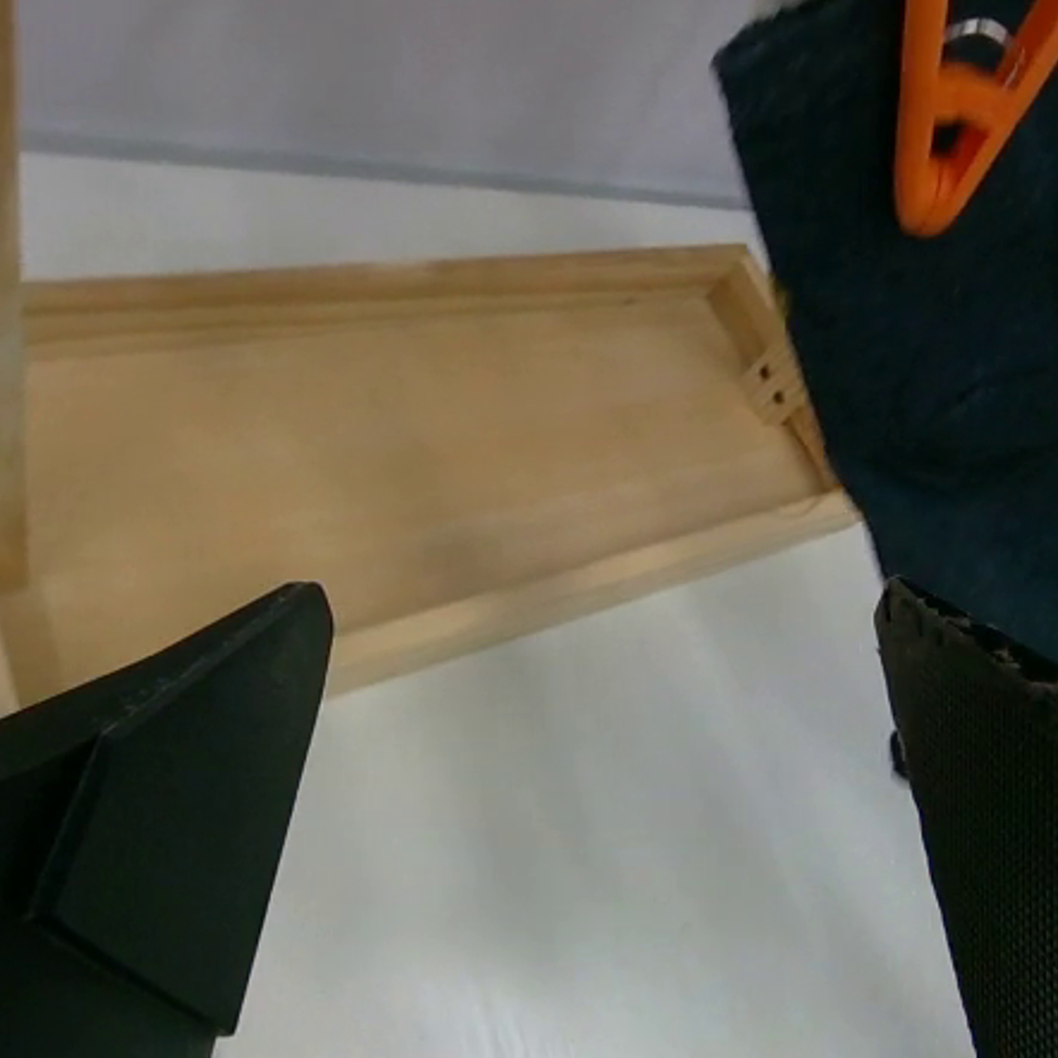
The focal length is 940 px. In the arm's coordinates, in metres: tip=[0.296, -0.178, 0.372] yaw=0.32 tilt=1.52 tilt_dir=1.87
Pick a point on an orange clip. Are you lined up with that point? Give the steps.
Orange clip: at (982, 101)
Going straight down, the gripper lands at: (244, 962)
Offset right in the image ≈ 0.051 m
Offset up in the image ≈ 0.090 m
Image right, in the arm's axes = (cos(yaw), sin(yaw)) = (cos(0.32), sin(0.32)) = (0.949, 0.315)
Image up, in the arm's axes = (-sin(yaw), cos(yaw)) = (-0.315, 0.949)
Move = offset right * image right + offset up * image up = 0.051 * (0.949, 0.315) + 0.090 * (-0.315, 0.949) = (0.020, 0.101) m
Goal = tip + move = (0.296, -0.178) + (0.020, 0.101) = (0.316, -0.077) m
Length of the move = sqrt(0.020^2 + 0.101^2) = 0.103 m
Lined up (within 0.02 m)? 0.103 >= 0.02, so no
